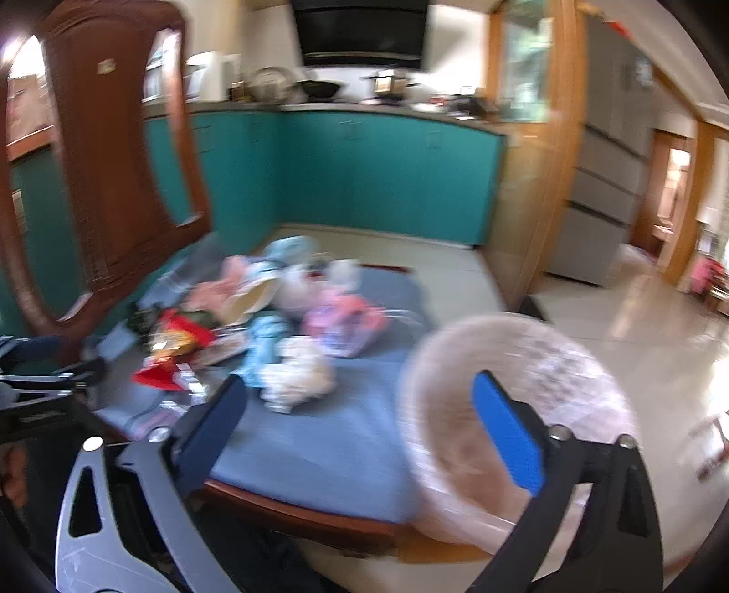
depth of pixel x=259, y=366 = 28.0 centimeters
closer to camera (pixel x=364, y=137 vs pixel x=293, y=377) = pixel x=293, y=377
camera depth of pixel x=149, y=340 = 29.3 centimeters
